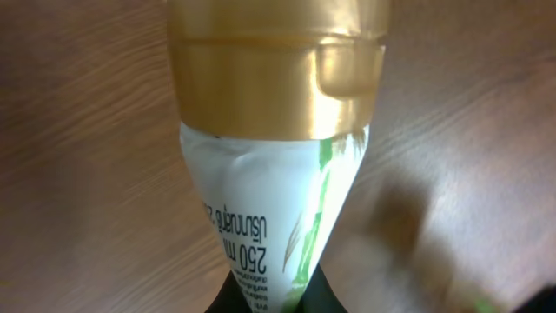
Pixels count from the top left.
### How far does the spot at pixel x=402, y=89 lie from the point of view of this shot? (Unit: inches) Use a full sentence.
The camera sees the spot at pixel x=402, y=89 at a depth of 11.7in.

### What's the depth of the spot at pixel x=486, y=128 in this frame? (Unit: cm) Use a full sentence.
From the lens, the spot at pixel x=486, y=128 is about 33.5cm away.

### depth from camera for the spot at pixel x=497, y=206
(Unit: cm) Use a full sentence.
The z-distance from the camera to the spot at pixel x=497, y=206 is 36.0cm.

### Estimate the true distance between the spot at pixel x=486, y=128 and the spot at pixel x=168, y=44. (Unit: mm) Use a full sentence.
The spot at pixel x=486, y=128 and the spot at pixel x=168, y=44 are 359mm apart.

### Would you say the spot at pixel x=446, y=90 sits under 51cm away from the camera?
Yep

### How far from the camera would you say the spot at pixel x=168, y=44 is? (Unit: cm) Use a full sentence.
The camera sees the spot at pixel x=168, y=44 at a depth of 23.2cm.

